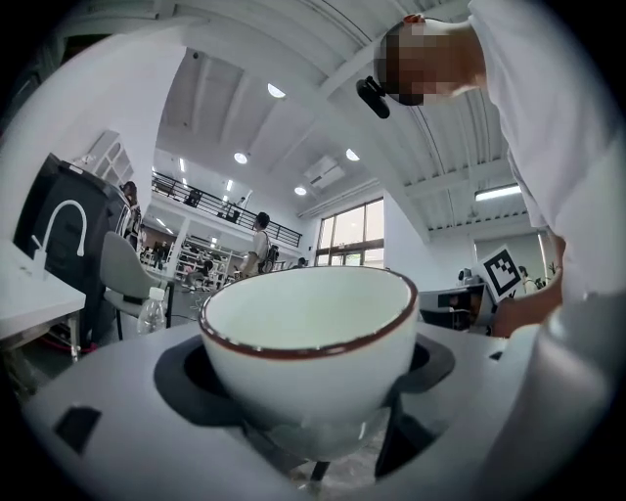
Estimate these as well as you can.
Input: From where this photo was taken, how far away is the spot at pixel (323,136) (feet)? Leave out the unit.
Output: 14.0
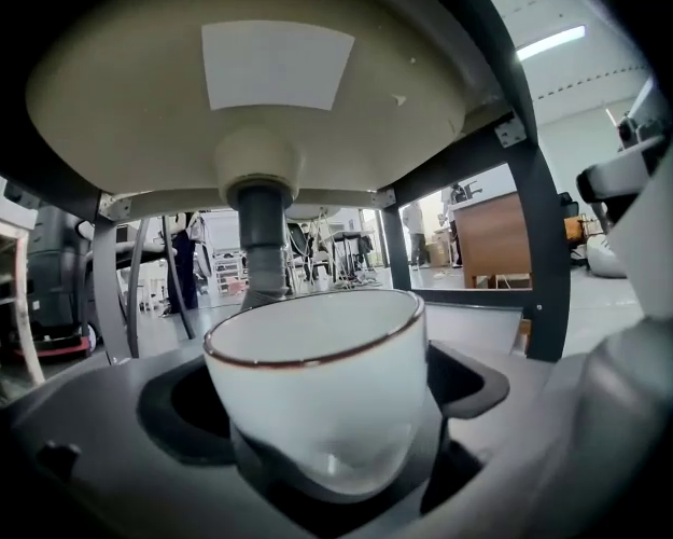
Input: From where this photo was taken, how far away is the spot at pixel (488,224) (feet)? Leave out the unit.
Output: 1.9
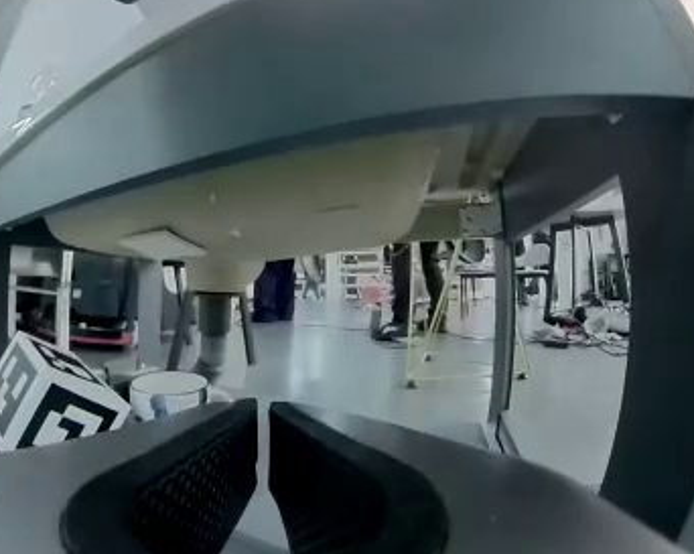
Input: From where this photo was taken, how far away is the spot at pixel (246,55) (feet)? Leave out the unit.
Output: 0.4
